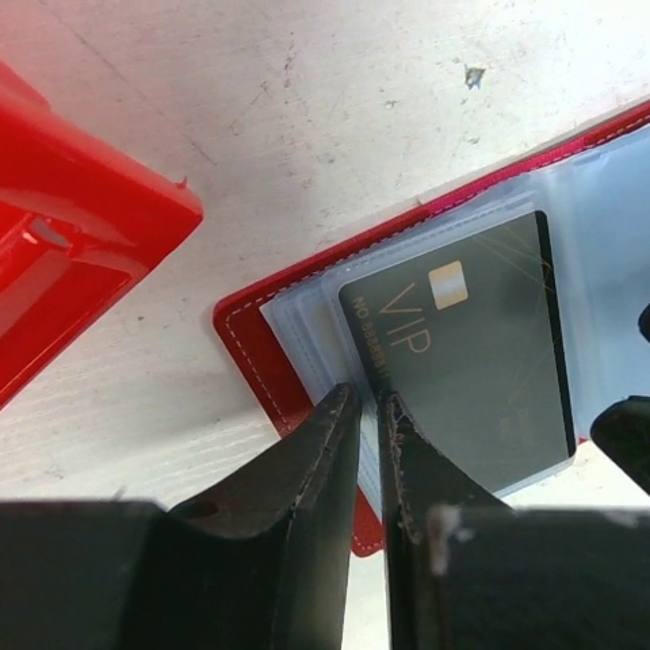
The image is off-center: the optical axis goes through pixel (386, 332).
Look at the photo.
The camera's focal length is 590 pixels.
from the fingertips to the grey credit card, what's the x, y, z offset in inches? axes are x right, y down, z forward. 0.8, -0.8, -0.1
